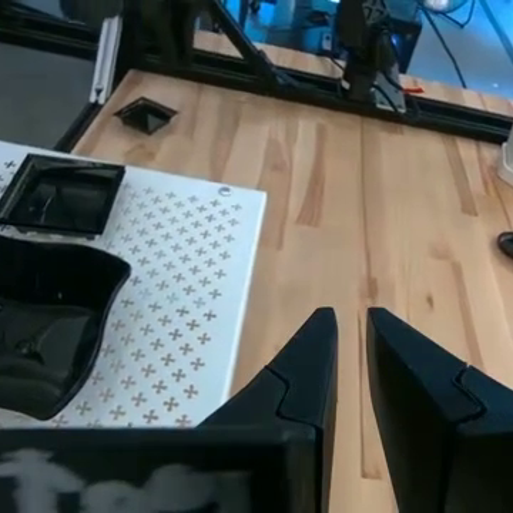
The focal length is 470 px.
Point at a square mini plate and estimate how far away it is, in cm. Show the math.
Position in the image: (57, 198)
Endpoints: (5, 189), (111, 203)
Size in pixels = √((111 - 5)² + (203 - 189)²) = 107 px
True size ≈ 6.4 cm
Depth = focal length · true size / size in pixels = 470 · 6.4 / 107 = 28.1 cm
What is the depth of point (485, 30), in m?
3.766
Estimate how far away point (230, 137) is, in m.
0.657
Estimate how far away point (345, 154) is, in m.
0.687
